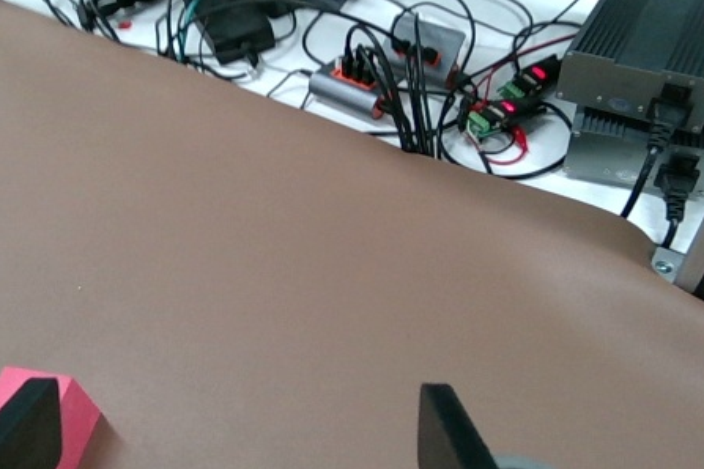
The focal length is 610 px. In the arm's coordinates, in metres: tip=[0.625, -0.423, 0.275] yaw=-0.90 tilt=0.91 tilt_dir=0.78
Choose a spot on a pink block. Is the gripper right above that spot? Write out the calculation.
Pink block: pixel (79, 414)
Going straight down, the gripper lands: below the picture
Gap right in the picture ≈ -0.176 m
Gap up in the picture ≈ 0.136 m
Picture right, in the arm's axes = (cos(yaw), sin(yaw)) = (cos(-0.90), sin(-0.90)) = (0.622, -0.783)
Picture up, in the arm's axes = (-sin(yaw), cos(yaw)) = (0.783, 0.622)
Move = gap right × picture right + gap up × picture up = -0.176 × (0.622, -0.783) + 0.136 × (0.783, 0.622) = (-0.003, 0.222) m
Target = tip + move = (0.625, -0.423) + (-0.003, 0.222) = (0.622, -0.201) m
Length of the move = √((-0.003)² + 0.222²) = 0.222 m
Lined up (within 0.02 m)? 0.222 ≥ 0.02, so no
